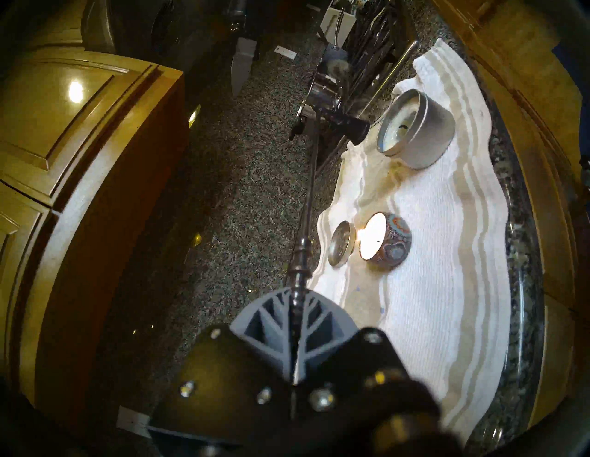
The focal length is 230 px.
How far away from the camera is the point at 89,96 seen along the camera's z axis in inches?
15.39

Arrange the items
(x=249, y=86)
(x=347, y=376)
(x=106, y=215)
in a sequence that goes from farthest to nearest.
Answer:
(x=249, y=86)
(x=106, y=215)
(x=347, y=376)

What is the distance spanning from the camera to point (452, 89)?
23.1cm

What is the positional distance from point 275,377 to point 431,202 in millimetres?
233

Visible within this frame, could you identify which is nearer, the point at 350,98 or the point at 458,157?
the point at 458,157

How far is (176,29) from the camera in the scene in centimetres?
63.0

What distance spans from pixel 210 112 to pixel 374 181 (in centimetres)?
74.4

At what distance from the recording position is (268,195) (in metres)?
0.78

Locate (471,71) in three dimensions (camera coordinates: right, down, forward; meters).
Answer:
(0.212, -0.189, 0.213)

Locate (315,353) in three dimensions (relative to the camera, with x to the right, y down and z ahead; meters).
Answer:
(0.007, 0.041, 0.072)

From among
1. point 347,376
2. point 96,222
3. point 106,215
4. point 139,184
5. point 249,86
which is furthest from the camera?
point 249,86

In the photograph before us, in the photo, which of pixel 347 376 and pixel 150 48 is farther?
pixel 150 48

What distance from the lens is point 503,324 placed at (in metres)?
0.12

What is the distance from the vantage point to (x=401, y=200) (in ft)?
0.89

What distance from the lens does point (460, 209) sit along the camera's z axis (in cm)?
18.5

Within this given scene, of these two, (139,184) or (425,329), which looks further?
(139,184)

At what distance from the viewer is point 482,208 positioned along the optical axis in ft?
0.53

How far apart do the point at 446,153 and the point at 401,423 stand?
0.26 metres

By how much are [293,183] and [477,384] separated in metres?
0.78

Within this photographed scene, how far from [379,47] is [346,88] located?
175 millimetres

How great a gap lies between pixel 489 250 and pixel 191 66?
3.798 feet

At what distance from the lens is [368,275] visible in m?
0.28

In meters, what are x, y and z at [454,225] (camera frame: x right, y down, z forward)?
(0.143, -0.003, 0.187)
